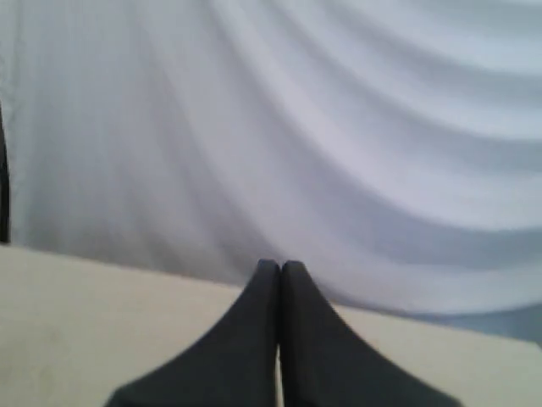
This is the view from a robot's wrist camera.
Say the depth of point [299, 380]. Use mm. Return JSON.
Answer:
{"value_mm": 65}
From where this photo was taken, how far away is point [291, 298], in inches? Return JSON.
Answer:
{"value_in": 3.7}
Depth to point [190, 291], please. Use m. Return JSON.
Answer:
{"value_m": 0.670}
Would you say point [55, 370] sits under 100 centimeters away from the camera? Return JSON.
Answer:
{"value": true}
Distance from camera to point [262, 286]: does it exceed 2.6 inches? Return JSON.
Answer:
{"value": true}
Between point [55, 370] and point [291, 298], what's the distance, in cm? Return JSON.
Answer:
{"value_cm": 47.1}
